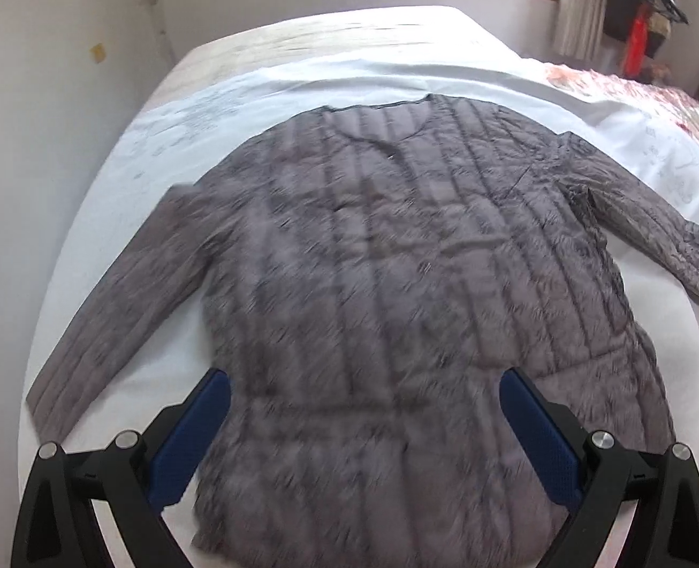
Tell me how much more distant the white sheet at (471,75) is than the grey quilted jacket at (391,305). Report lengths in cm. Round it. Reply in plain English. -> The gap is 21cm.
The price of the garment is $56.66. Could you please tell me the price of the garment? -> $56.66
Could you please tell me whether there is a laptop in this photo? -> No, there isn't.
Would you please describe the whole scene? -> A grey-brown garment with long sleeves and stitched vertical lines lies on a white sheet. Two dark gripper jaws with blue pads reach in from the bottom corners. A pale wall is on the left, and a red item hangs in the background at the upper right.
how far away is point (390,478) from the camera in this shot
Report lengths in cm. Round it. Reply in plain English. -> Approximately 21cm.
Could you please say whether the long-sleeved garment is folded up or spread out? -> The garment is spread out flat with its sleeves extended to the sides.
